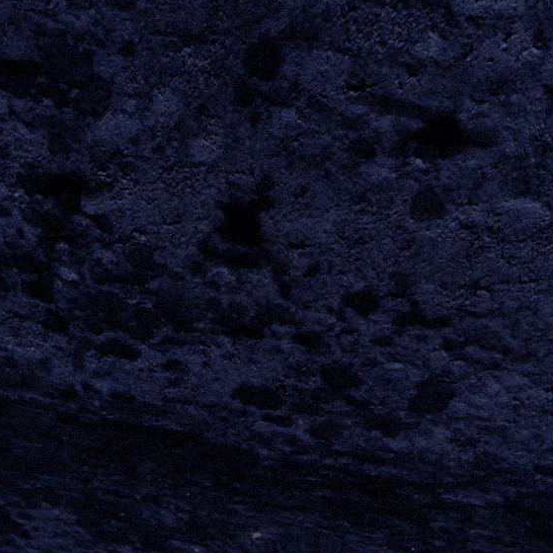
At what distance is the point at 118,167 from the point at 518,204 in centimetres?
189

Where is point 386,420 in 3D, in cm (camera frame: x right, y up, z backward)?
(65, -86, -188)

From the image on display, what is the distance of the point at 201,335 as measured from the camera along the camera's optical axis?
5.84ft

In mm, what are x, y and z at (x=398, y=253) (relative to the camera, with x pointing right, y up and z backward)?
(596, 110, -1587)

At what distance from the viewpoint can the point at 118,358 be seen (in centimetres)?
186

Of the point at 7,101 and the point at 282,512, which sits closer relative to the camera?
the point at 7,101

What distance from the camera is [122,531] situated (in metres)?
2.33

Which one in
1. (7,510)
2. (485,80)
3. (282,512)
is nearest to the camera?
(485,80)

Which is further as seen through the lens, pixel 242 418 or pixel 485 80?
pixel 242 418

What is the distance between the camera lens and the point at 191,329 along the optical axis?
1.77 m

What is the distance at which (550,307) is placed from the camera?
1.63m

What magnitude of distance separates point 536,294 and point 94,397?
2.57m

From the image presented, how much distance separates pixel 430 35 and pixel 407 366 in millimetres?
1535

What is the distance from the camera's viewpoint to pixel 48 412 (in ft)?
6.61

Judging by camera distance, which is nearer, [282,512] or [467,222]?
[467,222]

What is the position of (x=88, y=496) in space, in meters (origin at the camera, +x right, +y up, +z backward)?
(-1.41, -1.64, -2.23)

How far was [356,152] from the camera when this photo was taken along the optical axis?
146cm

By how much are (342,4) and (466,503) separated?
111 inches

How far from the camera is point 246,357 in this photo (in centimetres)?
181

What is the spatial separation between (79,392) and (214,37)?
6.92 feet

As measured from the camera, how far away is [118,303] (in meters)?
1.76

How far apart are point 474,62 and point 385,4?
425mm

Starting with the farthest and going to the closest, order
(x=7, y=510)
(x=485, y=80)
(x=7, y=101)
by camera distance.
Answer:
(x=7, y=510), (x=7, y=101), (x=485, y=80)
